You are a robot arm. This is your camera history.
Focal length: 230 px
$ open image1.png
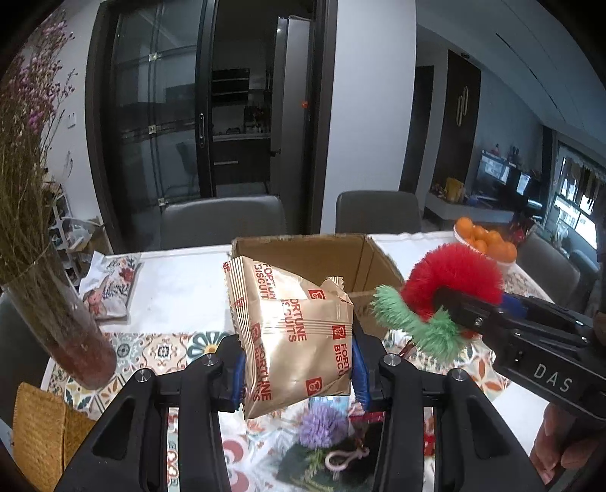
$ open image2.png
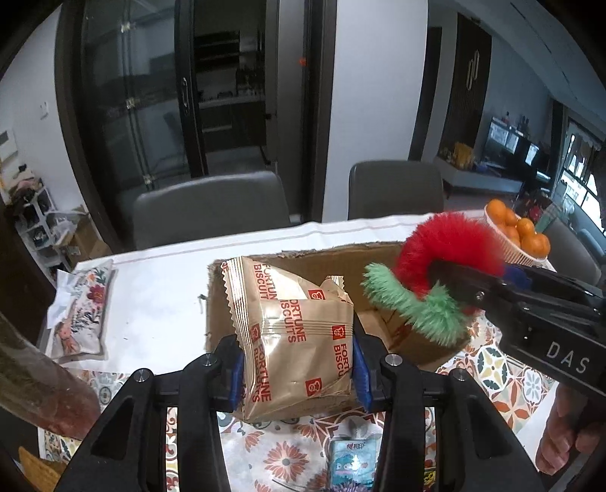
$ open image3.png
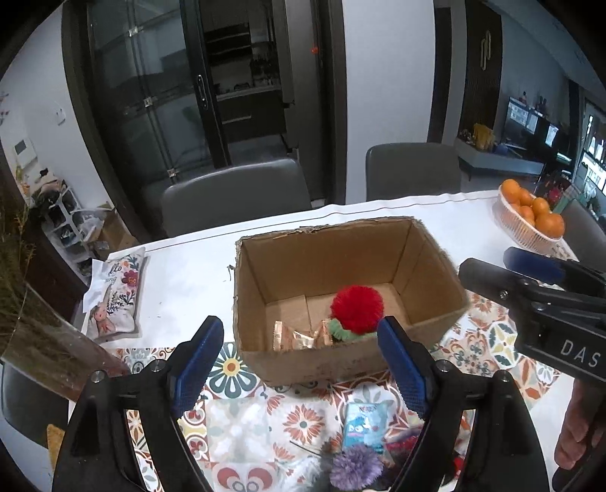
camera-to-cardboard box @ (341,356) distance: 20.4 cm
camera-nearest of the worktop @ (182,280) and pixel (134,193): The worktop @ (182,280)
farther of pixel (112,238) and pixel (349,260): Pixel (112,238)
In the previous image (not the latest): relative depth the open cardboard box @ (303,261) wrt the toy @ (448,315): 15.1 cm
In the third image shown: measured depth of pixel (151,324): 36.7 cm
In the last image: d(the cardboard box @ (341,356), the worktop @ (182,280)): 36.8 cm
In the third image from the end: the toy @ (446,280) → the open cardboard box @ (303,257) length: 29.6 cm
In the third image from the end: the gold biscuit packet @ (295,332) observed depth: 8.0 cm
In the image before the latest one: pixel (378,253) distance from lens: 26.8 cm
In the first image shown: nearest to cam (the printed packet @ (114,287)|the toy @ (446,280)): The toy
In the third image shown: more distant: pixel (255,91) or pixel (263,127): Pixel (263,127)
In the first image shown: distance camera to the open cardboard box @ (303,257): 40.4 cm
